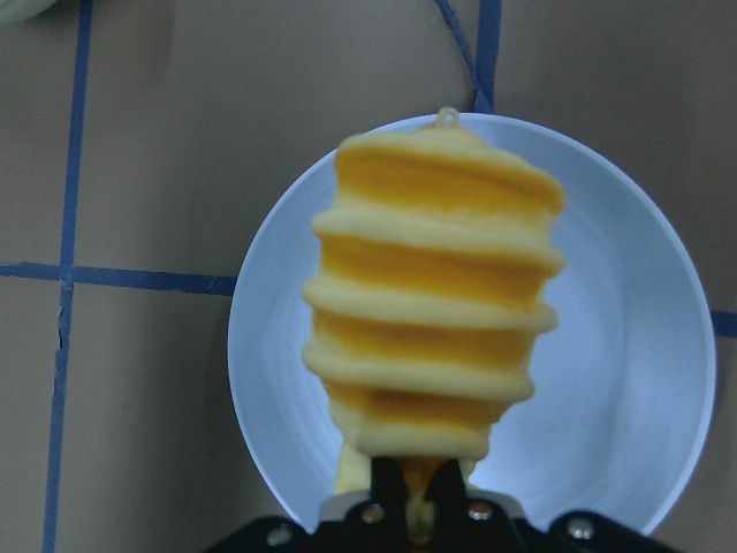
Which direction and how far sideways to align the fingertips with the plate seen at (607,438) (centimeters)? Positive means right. +8.7
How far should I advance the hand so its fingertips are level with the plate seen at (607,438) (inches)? 2.5
